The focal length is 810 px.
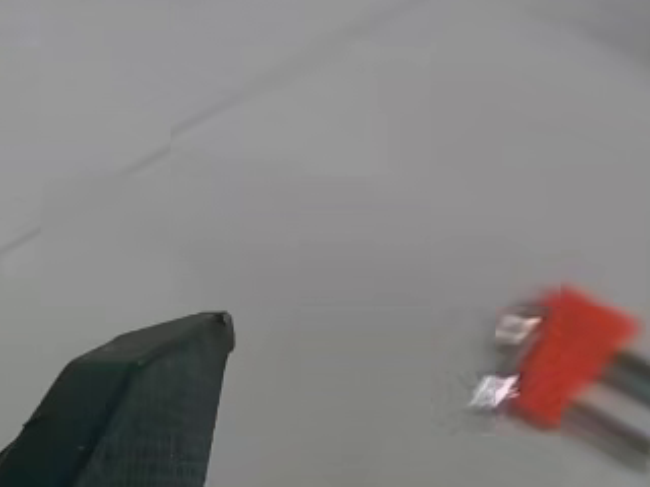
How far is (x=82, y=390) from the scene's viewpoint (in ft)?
0.248

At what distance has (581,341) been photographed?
0.238 m

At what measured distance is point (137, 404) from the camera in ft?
0.247

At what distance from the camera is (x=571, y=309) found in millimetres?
246

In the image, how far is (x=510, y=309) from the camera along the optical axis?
0.835 feet

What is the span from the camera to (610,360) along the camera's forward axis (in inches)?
9.38

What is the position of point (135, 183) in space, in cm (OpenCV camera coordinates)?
(-6.8, -2.2, 30.6)

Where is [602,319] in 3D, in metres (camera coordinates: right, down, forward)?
(0.088, 0.024, 0.243)

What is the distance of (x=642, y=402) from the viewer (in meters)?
0.227

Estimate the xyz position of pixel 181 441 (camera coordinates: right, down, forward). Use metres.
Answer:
(-0.015, 0.021, 0.085)

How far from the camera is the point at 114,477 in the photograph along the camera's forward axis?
7.0cm

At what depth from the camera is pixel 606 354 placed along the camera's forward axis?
23.6 centimetres
